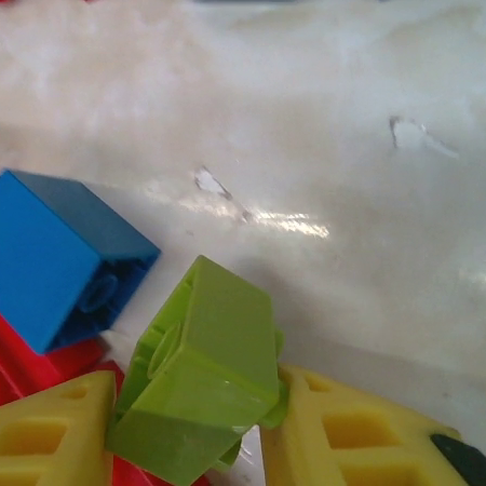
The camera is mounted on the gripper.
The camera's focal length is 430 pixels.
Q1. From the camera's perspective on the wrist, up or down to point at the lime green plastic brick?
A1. Up

